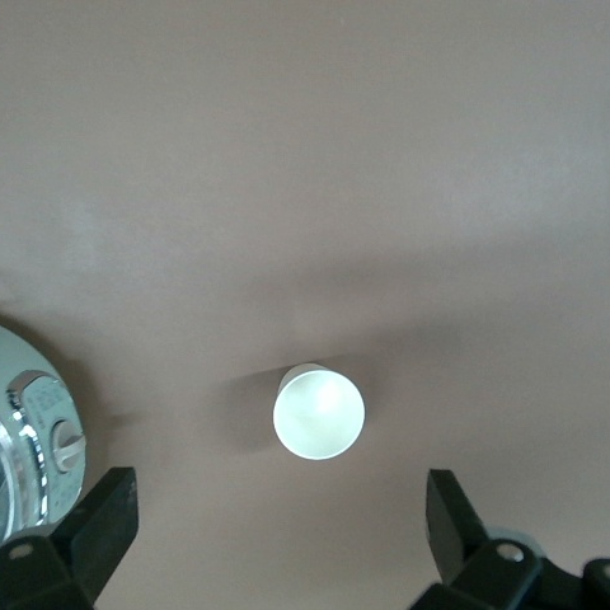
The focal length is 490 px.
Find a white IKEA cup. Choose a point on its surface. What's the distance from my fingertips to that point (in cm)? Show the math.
Where the fingertips would meet: pixel (281, 496), depth ≈ 16.4 cm
White IKEA cup: pixel (318, 413), depth ≈ 41.6 cm
Ahead = object depth − fingertip depth = 41.6 − 16.4 = 25.2 cm
Right of the fingertips ≈ 1.5 cm
Down from the fingertips ≈ 2.5 cm
Distance = √(ahead² + right² + down²) = √(25.2² + 1.5² + 2.5²) = 25.4 cm
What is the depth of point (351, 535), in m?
0.515
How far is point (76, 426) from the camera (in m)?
0.409
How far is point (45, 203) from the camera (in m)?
0.445
